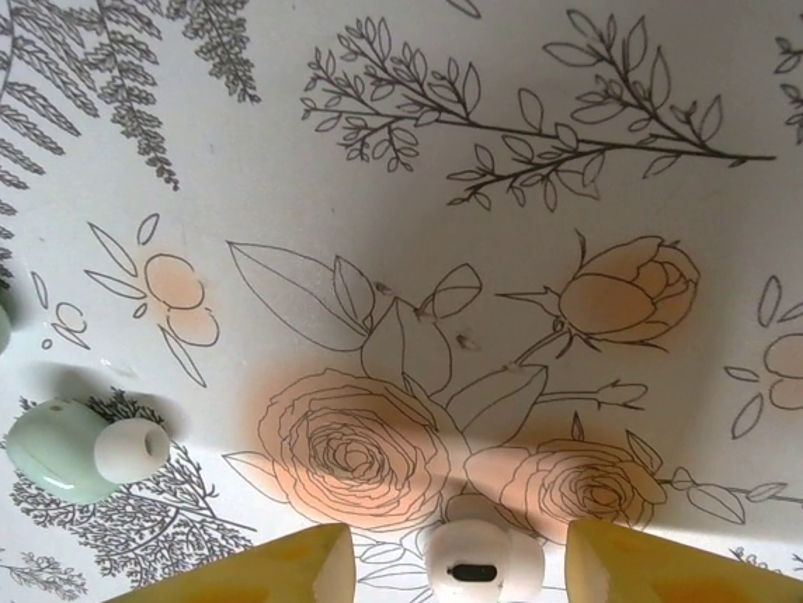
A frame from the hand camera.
Input: If the photo is rotated 180 degrees, on which side of the teal-green earbud at (84,451) does the white earbud at (483,558) appear, right or left?
Output: left
Input: Which side edge of the image is the white earbud at (483,558) not nearer to than the teal-green earbud at (84,451), right or left?
Output: left
